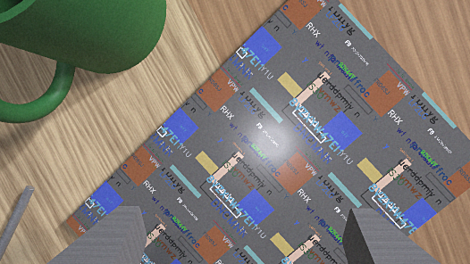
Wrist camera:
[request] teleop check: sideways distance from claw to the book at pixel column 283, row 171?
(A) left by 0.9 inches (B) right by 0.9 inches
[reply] (B)
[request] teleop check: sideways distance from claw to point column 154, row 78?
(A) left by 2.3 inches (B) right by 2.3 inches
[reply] (A)
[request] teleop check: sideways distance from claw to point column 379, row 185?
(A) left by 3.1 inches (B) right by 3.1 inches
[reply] (B)
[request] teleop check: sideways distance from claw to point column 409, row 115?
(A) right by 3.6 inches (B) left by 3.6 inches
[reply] (A)
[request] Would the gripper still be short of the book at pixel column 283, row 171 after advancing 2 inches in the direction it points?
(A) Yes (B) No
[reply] (A)
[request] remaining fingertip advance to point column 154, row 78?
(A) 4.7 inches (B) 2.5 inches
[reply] (A)
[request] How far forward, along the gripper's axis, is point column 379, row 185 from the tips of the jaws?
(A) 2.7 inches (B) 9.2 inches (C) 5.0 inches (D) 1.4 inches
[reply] (A)
